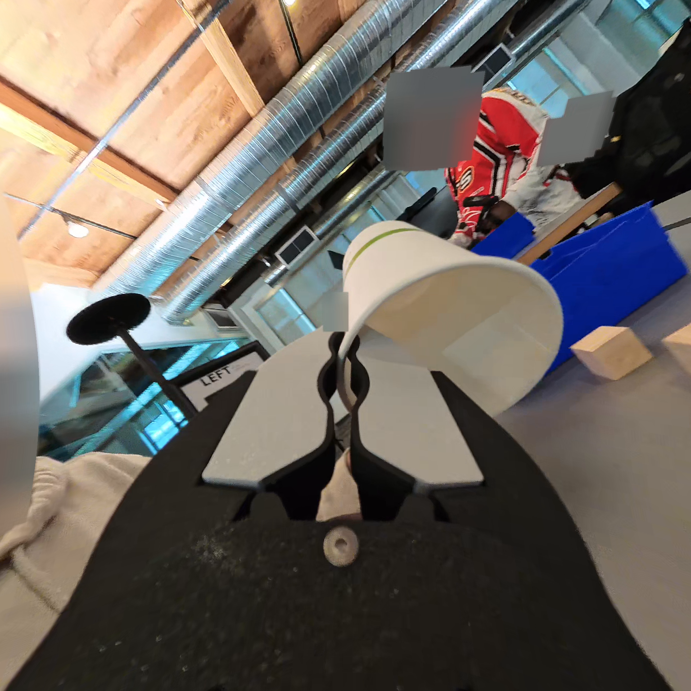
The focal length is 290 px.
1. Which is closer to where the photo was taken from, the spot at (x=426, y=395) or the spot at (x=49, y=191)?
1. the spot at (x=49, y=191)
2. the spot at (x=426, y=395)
2
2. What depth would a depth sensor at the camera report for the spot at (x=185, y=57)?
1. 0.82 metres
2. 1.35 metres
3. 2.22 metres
3
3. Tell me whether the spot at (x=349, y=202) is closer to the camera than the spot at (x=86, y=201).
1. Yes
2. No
2
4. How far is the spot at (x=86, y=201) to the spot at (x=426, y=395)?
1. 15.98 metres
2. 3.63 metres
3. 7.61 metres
2
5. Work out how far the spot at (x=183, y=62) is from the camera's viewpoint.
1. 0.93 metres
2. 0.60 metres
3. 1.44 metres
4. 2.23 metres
4
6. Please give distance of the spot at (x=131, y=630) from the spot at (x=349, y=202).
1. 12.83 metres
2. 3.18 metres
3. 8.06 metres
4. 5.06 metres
4
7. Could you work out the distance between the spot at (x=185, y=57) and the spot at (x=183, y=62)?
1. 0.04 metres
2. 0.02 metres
1
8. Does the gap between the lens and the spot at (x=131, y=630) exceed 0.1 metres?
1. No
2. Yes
1
